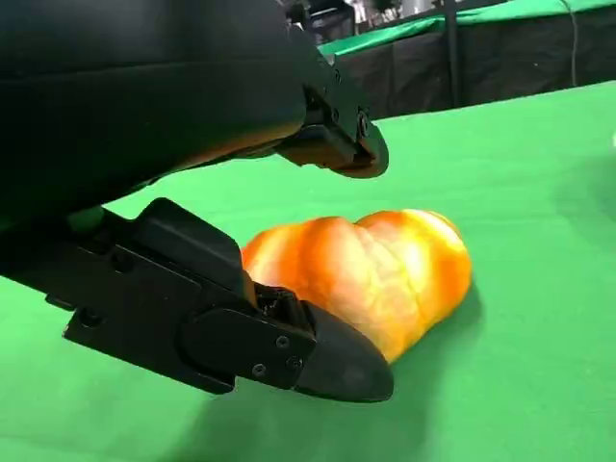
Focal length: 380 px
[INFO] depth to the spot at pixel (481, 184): 261 millimetres.
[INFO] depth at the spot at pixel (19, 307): 276 millimetres.
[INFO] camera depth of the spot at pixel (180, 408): 148 millimetres.
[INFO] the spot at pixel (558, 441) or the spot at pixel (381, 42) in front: The spot at pixel (558, 441).
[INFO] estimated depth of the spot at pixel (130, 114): 60 millimetres.
